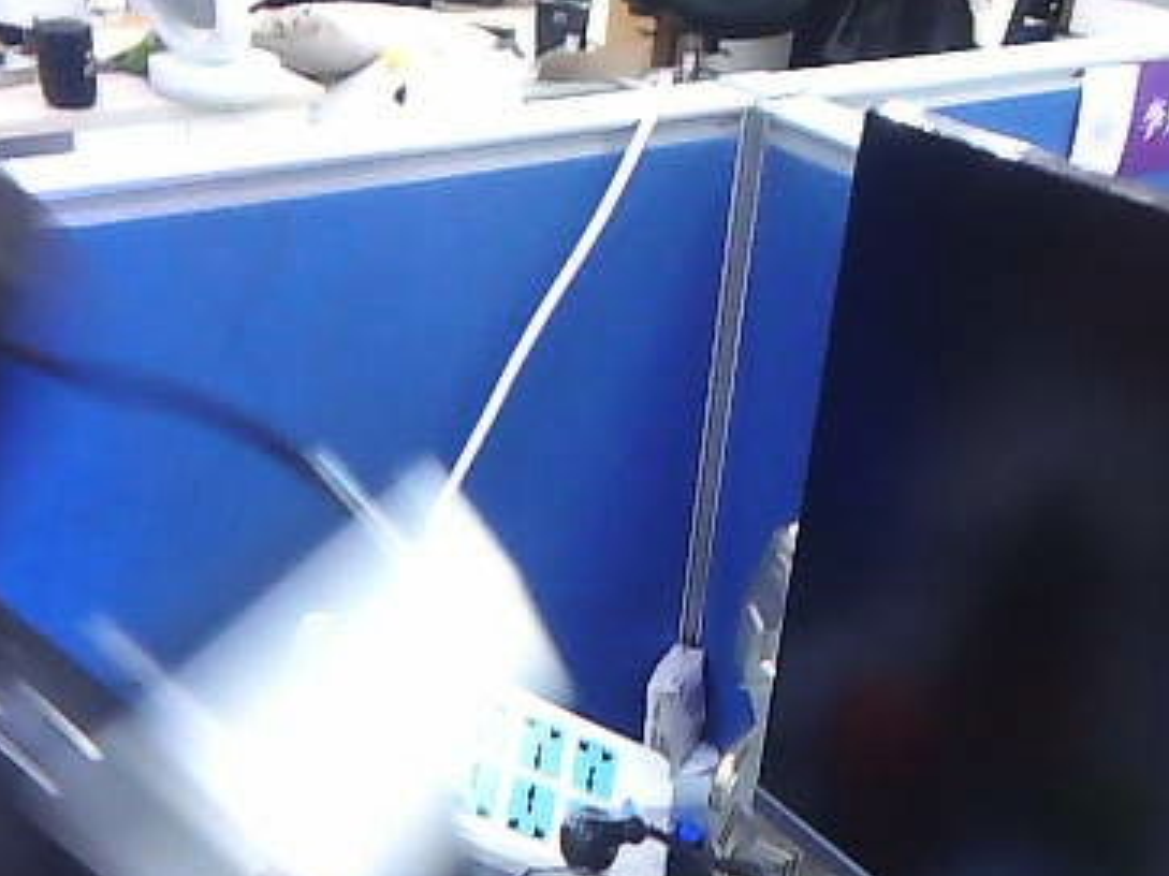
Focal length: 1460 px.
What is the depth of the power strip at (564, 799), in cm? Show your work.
Actual size ~ 9.2 cm
Edge pixels: (539, 864), (593, 726)
Size in pixels = sqrt((593 - 539)**2 + (864 - 726)**2) = 148 px
Depth = focal length * actual size / size in pixels = 1460 * 9.2 / 148 = 90.8 cm
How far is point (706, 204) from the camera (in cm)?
85.2
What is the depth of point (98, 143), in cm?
218.3
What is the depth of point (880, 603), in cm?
63.4
